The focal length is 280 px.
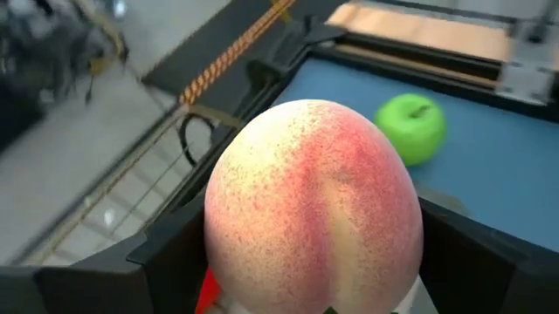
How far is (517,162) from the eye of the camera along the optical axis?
1.038 feet

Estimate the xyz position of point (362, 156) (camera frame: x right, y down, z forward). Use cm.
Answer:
(2.2, -0.1, 7.8)

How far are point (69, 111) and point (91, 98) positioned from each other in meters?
0.155

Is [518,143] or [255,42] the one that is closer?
[518,143]

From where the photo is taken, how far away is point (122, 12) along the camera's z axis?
8.104 feet

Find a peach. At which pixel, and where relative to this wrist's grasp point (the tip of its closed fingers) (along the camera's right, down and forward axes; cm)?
(315, 209), offset (-0.1, -0.6, -3.4)

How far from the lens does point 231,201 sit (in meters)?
0.080

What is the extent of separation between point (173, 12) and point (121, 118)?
113.5 centimetres

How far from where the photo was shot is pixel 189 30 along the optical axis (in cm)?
211.4

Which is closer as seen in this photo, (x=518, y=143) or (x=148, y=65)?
(x=518, y=143)

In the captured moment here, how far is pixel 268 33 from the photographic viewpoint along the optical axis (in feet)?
6.151

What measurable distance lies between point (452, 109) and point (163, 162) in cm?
138.3

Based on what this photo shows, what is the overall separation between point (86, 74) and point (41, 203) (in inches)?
40.87

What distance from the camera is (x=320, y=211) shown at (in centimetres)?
7.5

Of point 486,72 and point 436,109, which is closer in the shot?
point 436,109

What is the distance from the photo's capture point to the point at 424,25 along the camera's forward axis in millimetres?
474

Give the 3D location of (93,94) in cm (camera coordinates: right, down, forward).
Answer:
(-127.2, -44.3, 189.6)

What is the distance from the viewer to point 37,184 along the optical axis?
154.6 centimetres
